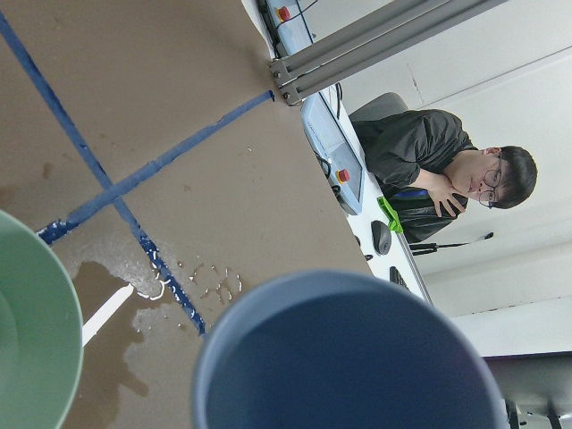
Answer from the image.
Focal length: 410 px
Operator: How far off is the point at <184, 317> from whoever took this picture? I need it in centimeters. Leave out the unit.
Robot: 31.8
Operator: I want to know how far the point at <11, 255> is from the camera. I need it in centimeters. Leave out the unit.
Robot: 19.2
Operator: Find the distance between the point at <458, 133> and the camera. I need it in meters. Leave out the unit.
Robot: 1.385
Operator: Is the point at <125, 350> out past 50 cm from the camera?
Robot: No
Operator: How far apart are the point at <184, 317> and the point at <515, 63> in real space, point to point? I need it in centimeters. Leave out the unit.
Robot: 240.0
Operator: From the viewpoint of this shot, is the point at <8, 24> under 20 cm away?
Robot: No
